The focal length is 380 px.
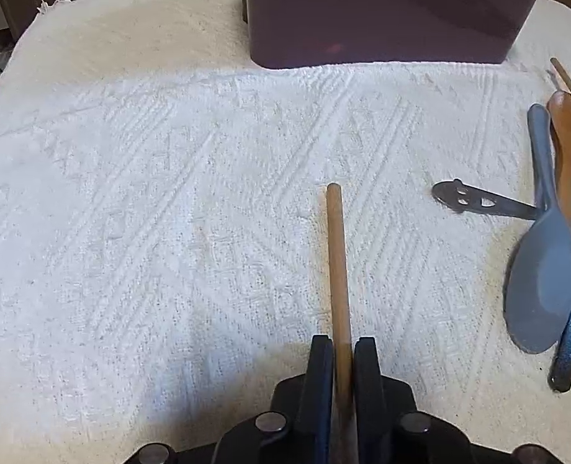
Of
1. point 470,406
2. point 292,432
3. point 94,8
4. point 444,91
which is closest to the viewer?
point 292,432

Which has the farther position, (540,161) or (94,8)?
(94,8)

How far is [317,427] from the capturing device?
77 mm

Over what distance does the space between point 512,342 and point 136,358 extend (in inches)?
5.63

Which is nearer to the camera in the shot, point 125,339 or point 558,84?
point 125,339

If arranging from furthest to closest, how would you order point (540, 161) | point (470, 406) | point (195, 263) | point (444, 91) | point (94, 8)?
point (94, 8), point (444, 91), point (540, 161), point (195, 263), point (470, 406)

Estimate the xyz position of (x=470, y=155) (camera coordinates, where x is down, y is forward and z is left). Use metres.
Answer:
(-0.040, 0.173, -0.092)

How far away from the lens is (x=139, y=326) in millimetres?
130

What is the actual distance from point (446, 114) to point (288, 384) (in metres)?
0.162

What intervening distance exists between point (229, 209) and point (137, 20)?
189 millimetres

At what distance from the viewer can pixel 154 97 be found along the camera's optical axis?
0.190 metres

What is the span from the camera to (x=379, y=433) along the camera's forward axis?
7.4 centimetres

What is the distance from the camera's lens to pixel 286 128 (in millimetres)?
178

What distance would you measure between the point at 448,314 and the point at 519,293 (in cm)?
3.1

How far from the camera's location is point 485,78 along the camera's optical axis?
20.8cm

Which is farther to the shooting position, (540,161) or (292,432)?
(540,161)

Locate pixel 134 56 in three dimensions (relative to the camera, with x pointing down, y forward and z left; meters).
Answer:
(-0.110, 0.212, 0.099)

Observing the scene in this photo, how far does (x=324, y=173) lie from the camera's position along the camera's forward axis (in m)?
0.164

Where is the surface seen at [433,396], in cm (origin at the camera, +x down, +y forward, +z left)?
(5.8, 11.8, -5.0)

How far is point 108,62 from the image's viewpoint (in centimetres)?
21.0

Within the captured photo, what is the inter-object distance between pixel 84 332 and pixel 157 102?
12.1cm

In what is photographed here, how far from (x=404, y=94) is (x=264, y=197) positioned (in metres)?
0.102

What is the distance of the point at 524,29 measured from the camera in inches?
10.02
